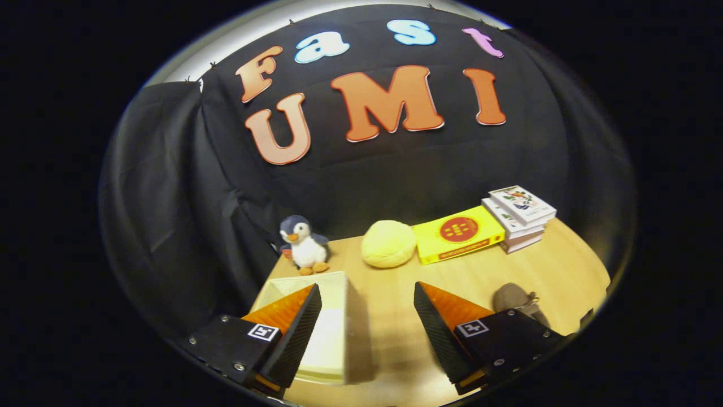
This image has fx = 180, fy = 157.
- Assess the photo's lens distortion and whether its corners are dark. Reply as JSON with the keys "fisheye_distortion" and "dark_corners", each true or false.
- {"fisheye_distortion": true, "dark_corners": true}
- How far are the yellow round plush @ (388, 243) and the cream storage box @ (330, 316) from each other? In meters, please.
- 0.273 metres
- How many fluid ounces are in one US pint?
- One US pint is 16 US fluid ounces.
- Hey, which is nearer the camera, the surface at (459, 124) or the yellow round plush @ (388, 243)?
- the yellow round plush @ (388, 243)
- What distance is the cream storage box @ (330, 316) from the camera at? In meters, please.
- 0.394 metres
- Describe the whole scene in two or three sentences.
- A two-jawed gripper reaches over a light wooden table that holds a toy penguin, a round yellow soft object, a flat yellow box or book, a stack of white box-like or book-like items, an open cream box and a grey-brown object. Behind the table hangs a black cloth with large colorful letters spelling "Fast UMI".
